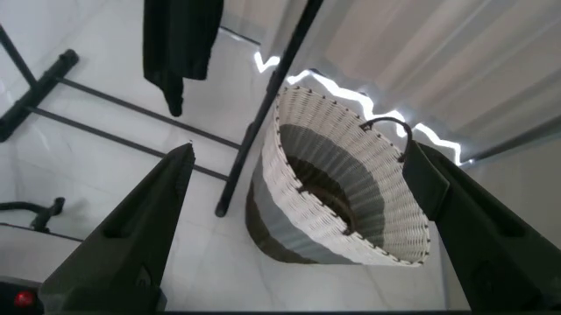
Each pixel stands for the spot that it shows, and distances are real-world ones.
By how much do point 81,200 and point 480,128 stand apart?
1.629 meters

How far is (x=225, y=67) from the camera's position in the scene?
1236mm

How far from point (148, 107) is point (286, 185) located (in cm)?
70.5

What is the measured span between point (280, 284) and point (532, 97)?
1.205 metres

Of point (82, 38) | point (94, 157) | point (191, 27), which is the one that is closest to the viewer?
point (191, 27)

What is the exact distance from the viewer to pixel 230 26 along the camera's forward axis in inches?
48.14

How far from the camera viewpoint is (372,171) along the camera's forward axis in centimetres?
85.6

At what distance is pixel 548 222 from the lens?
93.8cm

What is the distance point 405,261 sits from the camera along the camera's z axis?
2.185 feet

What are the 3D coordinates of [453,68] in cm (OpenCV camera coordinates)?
(68.3, -35.3, 109.7)

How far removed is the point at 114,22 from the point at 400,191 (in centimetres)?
127.0

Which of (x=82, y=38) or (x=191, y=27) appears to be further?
(x=82, y=38)

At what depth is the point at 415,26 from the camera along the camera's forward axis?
101.0cm

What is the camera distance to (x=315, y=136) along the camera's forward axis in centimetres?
88.6

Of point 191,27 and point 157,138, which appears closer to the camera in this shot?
point 191,27

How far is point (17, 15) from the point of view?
103.4 centimetres

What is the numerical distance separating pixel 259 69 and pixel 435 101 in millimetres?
801

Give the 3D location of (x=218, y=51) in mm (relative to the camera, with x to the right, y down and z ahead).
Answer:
(-273, -484, 1267)

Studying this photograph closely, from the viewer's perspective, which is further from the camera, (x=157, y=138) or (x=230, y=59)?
(x=230, y=59)

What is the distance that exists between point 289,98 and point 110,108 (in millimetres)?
679

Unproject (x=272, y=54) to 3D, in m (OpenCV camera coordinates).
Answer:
(-0.031, -0.450, 1.222)

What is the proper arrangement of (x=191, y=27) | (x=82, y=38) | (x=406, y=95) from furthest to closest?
(x=406, y=95) → (x=82, y=38) → (x=191, y=27)

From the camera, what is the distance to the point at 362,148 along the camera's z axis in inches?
32.75
